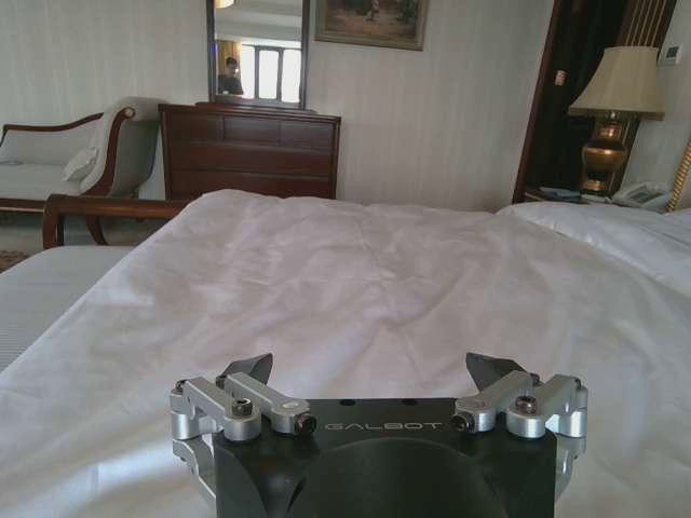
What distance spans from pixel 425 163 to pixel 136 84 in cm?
224.8

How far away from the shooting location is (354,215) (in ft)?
4.199

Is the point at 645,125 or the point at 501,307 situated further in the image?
the point at 645,125

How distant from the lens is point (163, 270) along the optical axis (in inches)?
29.64

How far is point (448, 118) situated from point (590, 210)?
2272mm

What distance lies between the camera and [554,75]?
126.44 inches

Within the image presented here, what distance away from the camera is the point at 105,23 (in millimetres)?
2884

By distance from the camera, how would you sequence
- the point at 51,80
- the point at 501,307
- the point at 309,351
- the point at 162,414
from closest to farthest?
the point at 162,414 → the point at 309,351 → the point at 501,307 → the point at 51,80

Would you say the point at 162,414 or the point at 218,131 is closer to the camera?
the point at 162,414

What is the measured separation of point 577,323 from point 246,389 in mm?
679

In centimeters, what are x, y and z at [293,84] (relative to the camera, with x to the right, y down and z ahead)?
(-39.8, -132.4, 313.5)

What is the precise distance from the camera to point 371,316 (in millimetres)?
664

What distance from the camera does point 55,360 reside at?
47.3 centimetres

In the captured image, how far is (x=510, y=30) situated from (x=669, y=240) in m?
2.772

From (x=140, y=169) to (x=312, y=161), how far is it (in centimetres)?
116.1

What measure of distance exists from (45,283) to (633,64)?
2.564 m

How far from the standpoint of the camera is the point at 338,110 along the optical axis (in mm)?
3266

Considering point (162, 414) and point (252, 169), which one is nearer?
point (162, 414)

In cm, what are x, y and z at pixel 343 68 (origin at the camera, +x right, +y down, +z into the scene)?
(-2.4, -145.8, 316.6)

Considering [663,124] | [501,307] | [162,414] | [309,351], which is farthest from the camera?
[663,124]

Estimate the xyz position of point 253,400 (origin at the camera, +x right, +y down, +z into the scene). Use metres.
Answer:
(-0.035, 0.052, 0.160)

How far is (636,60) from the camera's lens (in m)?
2.035

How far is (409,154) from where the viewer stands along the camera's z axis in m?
3.445
